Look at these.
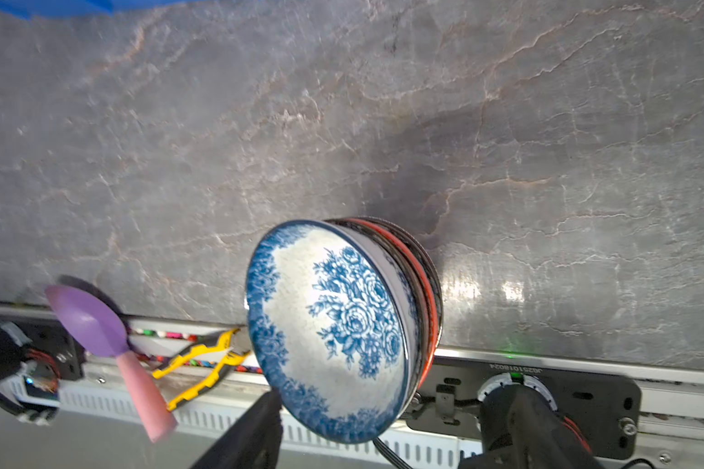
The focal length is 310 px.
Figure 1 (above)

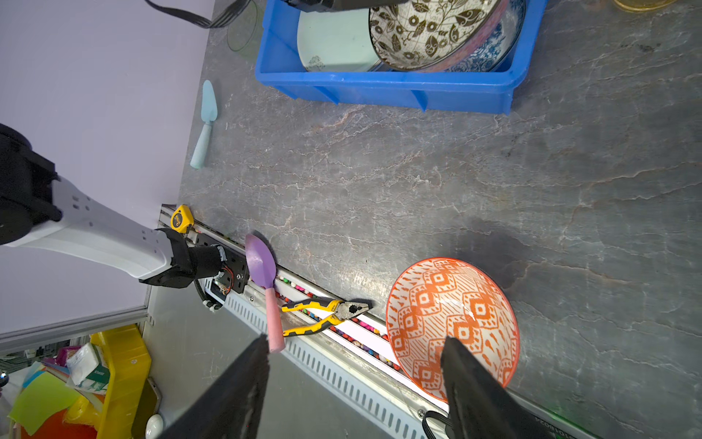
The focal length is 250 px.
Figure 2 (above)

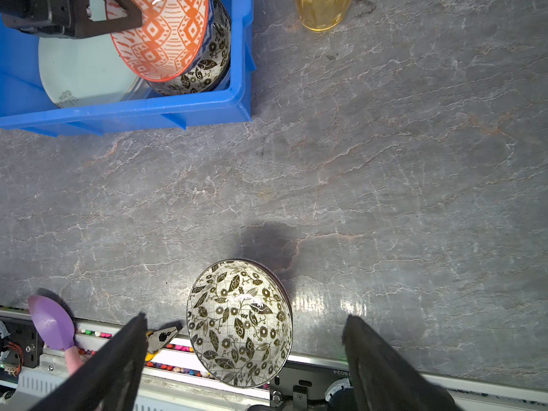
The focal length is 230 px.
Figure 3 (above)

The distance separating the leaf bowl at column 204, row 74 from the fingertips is 0.245m.
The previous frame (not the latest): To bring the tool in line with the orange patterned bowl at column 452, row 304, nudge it right.
